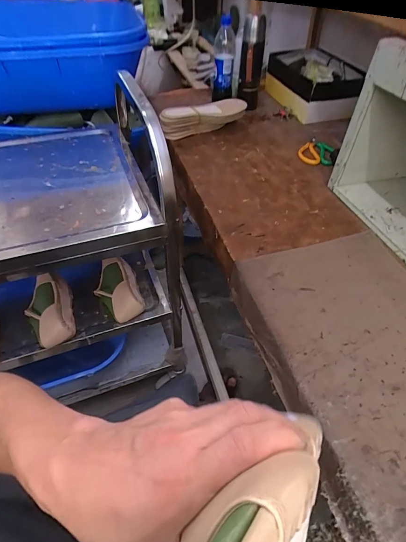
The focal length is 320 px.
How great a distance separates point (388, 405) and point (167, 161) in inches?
19.97

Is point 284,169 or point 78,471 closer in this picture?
point 78,471

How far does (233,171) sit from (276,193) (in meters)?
0.127

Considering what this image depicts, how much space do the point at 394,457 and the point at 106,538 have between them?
1.116 ft

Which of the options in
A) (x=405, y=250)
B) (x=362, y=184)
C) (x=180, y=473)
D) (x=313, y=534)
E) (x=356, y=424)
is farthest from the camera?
(x=362, y=184)

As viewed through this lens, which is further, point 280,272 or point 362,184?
point 362,184

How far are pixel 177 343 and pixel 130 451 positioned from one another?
0.772 metres

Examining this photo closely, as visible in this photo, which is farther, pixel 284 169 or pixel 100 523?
pixel 284 169

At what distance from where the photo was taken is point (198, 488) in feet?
0.500

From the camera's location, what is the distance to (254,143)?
85.6cm

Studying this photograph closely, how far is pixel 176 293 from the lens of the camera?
75.4 centimetres

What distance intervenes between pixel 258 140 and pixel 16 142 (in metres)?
0.617

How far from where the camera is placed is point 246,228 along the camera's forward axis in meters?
0.625

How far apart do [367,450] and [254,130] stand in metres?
0.829

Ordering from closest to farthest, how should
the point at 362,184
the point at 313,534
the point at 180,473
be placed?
1. the point at 180,473
2. the point at 313,534
3. the point at 362,184

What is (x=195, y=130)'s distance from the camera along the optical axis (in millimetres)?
879

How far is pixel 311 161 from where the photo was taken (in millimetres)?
795

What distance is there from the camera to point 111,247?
0.571m

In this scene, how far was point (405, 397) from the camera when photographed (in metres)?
0.406

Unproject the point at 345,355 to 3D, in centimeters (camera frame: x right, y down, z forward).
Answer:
(20.1, 11.9, 44.2)

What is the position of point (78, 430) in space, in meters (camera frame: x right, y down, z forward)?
(-0.082, 0.106, 0.207)

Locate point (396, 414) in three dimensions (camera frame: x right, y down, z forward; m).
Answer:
(0.241, 0.179, 0.390)

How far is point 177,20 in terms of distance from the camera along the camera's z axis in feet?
4.949
